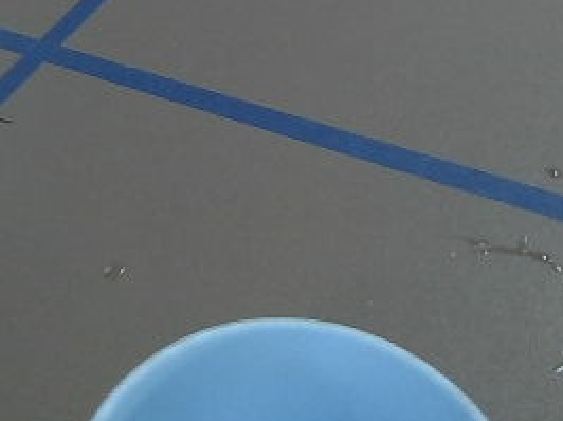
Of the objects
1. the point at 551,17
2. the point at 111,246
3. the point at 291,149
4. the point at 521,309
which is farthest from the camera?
the point at 551,17

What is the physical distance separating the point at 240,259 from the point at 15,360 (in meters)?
0.071

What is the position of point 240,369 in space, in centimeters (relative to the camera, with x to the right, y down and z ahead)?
(-0.7, 2.6, 16.1)

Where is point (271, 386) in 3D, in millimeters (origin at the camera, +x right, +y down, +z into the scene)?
(-2, 29, 164)

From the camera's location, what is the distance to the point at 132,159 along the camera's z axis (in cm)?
32.6

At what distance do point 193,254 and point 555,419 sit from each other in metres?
0.110

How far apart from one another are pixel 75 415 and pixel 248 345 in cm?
12.0

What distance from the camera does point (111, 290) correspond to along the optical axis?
0.290m

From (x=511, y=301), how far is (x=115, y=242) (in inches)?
4.64

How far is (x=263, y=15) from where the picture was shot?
374 millimetres

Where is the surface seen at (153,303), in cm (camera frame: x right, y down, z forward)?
(-3.7, 2.7, 28.6)

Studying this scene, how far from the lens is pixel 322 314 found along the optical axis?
0.924ft

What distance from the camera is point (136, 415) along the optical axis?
154 millimetres

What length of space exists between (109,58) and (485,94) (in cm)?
13.8

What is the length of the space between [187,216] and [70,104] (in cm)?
7.2

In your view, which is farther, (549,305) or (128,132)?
(128,132)

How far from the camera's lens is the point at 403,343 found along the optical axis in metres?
0.274

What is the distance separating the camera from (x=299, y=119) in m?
0.334

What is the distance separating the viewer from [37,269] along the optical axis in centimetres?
29.7

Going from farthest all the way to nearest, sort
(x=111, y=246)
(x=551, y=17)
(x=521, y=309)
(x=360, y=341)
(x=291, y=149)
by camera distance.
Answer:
1. (x=551, y=17)
2. (x=291, y=149)
3. (x=111, y=246)
4. (x=521, y=309)
5. (x=360, y=341)

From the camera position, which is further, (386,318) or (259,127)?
(259,127)

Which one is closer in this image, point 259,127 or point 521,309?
point 521,309

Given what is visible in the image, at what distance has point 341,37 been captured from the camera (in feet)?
1.190
